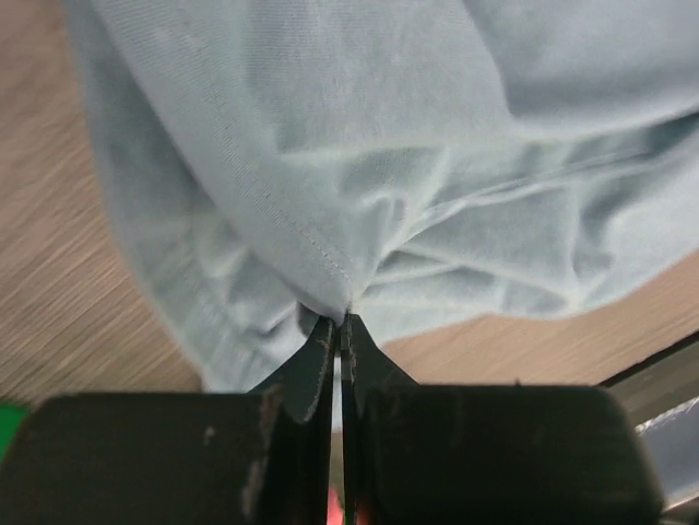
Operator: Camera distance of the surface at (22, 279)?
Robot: 16.1 centimeters
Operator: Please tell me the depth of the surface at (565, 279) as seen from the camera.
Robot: 19.2 centimeters
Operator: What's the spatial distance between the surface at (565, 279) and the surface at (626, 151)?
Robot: 5.9 centimeters
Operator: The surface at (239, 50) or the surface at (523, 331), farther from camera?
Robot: the surface at (523, 331)
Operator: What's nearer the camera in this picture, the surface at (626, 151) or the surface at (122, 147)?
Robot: the surface at (122, 147)
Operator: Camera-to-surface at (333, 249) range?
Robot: 15.3 centimeters
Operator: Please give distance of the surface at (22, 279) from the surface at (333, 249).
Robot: 12.0 centimeters
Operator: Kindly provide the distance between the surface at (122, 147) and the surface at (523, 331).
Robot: 24.0 centimeters
